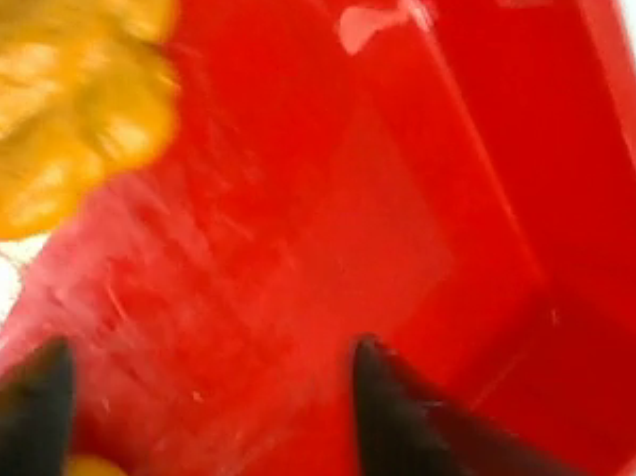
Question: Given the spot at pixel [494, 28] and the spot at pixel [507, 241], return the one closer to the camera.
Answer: The spot at pixel [494, 28].

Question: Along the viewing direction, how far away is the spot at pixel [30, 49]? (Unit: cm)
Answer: 21.1 centimetres.

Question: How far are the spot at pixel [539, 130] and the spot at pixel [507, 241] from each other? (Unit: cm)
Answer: 7.7 centimetres.

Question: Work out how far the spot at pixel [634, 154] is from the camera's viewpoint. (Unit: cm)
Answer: 29.7 centimetres.

